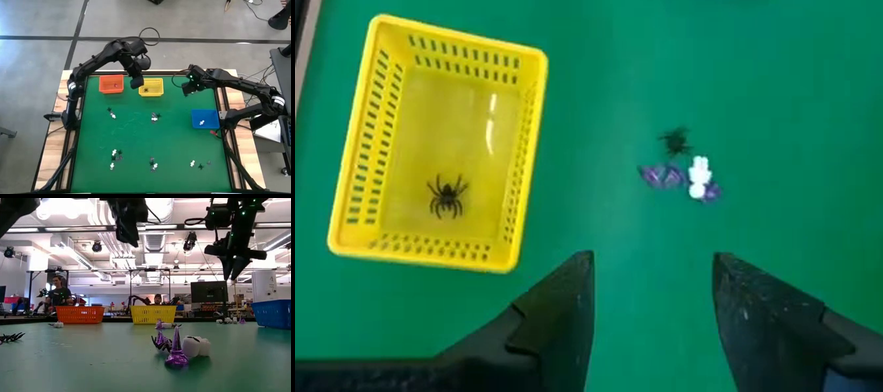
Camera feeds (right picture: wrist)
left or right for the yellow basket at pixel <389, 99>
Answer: Left.
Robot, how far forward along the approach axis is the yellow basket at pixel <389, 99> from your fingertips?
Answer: 8.2 in.
